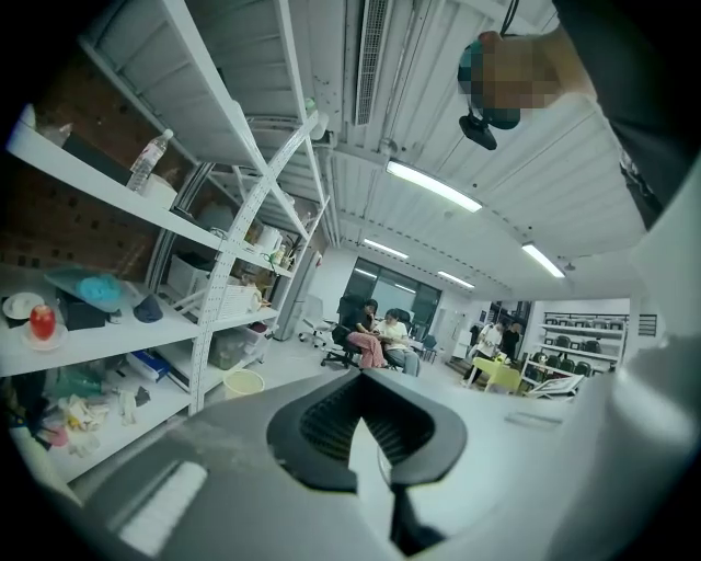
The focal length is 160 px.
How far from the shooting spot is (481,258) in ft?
10.344

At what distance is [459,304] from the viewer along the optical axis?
483.2 cm

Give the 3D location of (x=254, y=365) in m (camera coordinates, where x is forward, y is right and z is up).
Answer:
(1.398, -1.011, -0.787)

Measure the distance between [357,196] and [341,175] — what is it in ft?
1.818

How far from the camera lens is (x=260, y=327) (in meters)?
1.270

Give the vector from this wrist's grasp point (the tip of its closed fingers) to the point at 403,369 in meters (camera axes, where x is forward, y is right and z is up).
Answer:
(1.797, 0.576, -0.996)

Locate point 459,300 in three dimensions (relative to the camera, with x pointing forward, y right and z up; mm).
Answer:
(4848, 3310, -474)

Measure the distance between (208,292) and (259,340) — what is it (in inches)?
28.37

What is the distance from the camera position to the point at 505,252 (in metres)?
2.527

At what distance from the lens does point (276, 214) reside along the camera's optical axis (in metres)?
1.256

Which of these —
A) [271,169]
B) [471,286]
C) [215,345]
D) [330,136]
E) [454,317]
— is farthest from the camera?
[454,317]

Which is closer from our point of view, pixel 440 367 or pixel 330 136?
pixel 330 136

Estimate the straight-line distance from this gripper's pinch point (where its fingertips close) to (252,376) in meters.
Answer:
1.223

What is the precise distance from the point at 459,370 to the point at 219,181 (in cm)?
627.6

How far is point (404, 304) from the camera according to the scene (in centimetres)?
488.4

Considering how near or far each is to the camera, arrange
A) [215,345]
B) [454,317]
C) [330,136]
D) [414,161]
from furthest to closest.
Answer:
[454,317] > [414,161] > [330,136] > [215,345]

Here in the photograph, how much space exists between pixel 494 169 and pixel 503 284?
3755mm

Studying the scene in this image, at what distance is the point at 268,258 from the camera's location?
1.079m

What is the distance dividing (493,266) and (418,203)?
2463 millimetres

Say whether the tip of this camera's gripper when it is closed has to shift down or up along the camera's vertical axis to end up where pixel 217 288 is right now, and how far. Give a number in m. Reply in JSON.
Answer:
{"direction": "up", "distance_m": 0.041}

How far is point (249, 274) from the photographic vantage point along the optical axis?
4.785 ft

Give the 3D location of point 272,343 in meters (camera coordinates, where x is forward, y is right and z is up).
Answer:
(2.078, -1.169, -0.795)

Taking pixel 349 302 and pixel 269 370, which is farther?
pixel 349 302

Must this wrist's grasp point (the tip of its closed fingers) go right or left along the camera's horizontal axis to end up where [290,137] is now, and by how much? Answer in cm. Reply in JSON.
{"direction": "left", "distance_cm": 36.4}

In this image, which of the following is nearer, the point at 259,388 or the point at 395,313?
the point at 259,388

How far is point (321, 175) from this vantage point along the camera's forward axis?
2.106 m

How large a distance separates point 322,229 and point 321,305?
2470 millimetres
